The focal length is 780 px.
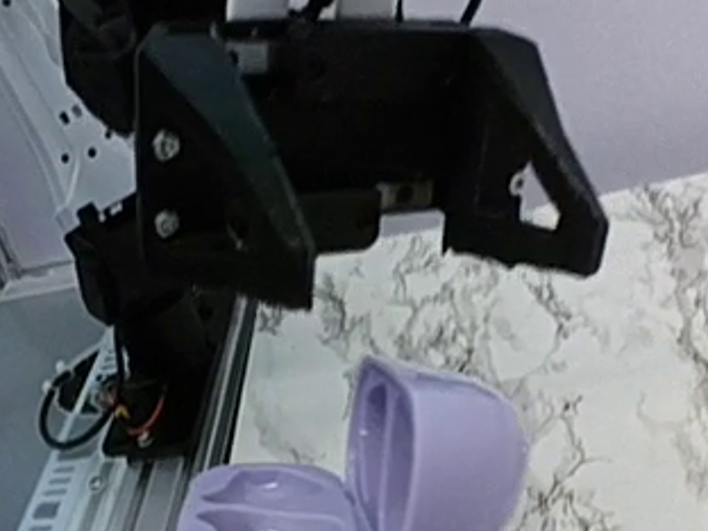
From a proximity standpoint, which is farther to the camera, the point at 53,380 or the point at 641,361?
the point at 53,380

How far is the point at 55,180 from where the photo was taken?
1.588ft

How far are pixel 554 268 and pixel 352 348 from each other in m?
0.39

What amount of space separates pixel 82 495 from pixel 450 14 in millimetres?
487

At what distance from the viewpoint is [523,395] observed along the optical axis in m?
0.48

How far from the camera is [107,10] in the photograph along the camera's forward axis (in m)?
0.33

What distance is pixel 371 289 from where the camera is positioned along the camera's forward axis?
2.058 feet

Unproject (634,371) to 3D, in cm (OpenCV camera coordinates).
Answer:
(17.9, 6.7, 47.6)

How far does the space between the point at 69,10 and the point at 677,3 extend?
0.55 meters

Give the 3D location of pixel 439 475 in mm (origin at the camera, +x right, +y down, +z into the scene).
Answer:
(9, 21, 78)

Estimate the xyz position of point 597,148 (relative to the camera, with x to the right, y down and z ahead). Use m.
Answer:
(0.236, -0.110, 0.725)

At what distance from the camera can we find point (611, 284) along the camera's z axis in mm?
557

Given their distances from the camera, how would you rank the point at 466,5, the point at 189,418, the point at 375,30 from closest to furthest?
the point at 375,30, the point at 189,418, the point at 466,5

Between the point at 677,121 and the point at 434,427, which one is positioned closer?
the point at 434,427

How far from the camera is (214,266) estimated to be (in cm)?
18.3

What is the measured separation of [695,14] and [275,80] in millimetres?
582

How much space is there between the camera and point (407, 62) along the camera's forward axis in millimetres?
217

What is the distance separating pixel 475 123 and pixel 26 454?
456mm

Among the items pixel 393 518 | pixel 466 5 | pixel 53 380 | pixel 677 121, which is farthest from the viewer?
pixel 677 121

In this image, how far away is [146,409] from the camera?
53.2 cm

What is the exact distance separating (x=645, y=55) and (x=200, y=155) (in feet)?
1.98

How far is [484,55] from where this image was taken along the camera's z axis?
21.2 centimetres

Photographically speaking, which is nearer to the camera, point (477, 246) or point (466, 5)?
point (477, 246)
